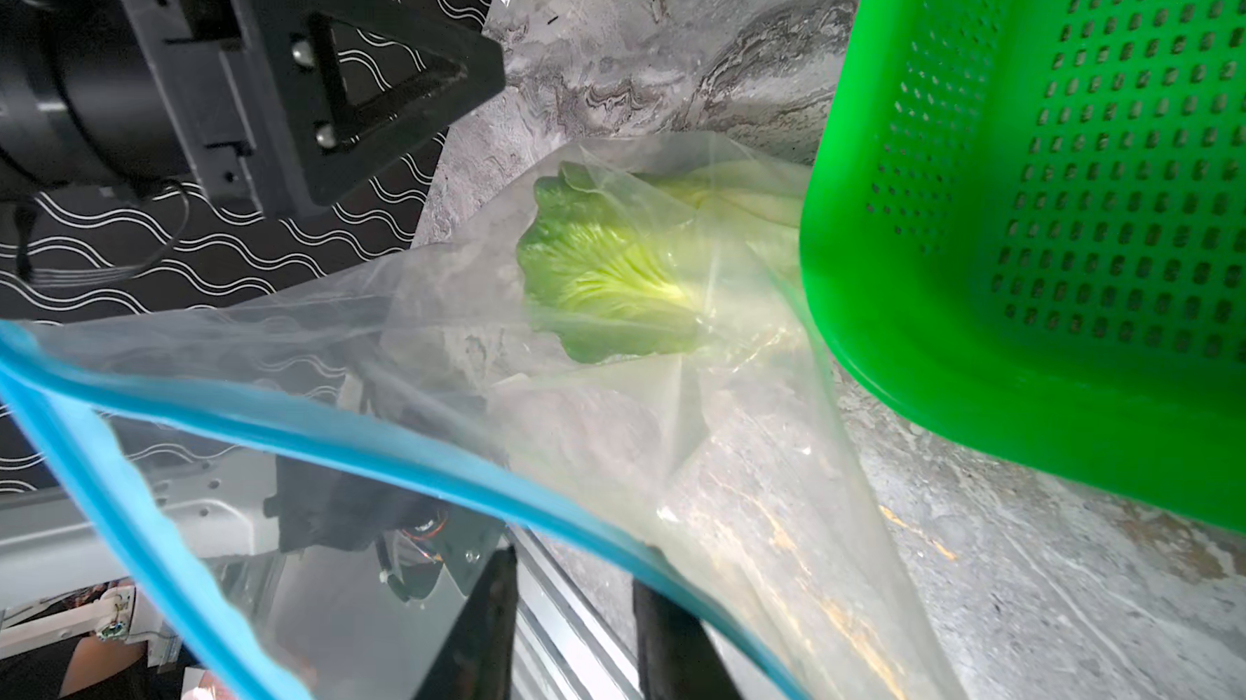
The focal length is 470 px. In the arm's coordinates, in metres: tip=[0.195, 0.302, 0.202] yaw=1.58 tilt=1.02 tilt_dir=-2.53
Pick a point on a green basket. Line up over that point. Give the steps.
Green basket: at (1036, 228)
Spot straight below the gripper: (849, 519)
Gap right in the image ~ 0.092 m
Gap up in the image ~ 0.115 m
Image right, in the arm's axes = (cos(yaw), sin(yaw)) = (cos(1.58), sin(1.58)) = (-0.009, 1.000)
Image up, in the arm's axes = (-sin(yaw), cos(yaw)) = (-1.000, -0.009)
Move = gap right * image right + gap up * image up = 0.092 * (-0.009, 1.000) + 0.115 * (-1.000, -0.009) = (-0.116, 0.091) m
New position = tip + move = (0.195, 0.302) + (-0.116, 0.091) = (0.079, 0.393) m
Distance to move = sqrt((-0.116)**2 + 0.091**2) = 0.147 m
Lined up before moving (within 0.02 m)? 0.147 >= 0.02, so no
